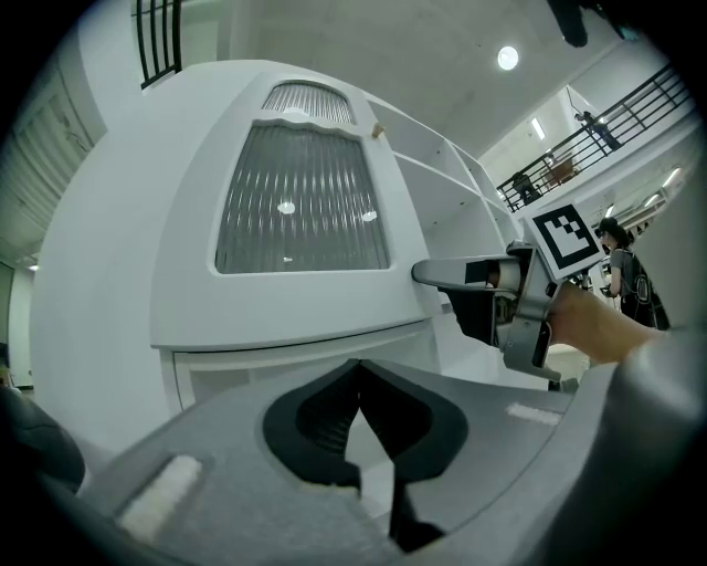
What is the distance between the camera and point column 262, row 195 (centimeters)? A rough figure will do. 15
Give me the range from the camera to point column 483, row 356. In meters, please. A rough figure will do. 0.58
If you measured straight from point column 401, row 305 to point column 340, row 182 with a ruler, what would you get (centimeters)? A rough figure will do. 17
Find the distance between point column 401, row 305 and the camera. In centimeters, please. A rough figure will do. 17
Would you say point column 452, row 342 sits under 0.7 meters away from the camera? yes
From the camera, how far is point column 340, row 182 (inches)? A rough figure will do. 8
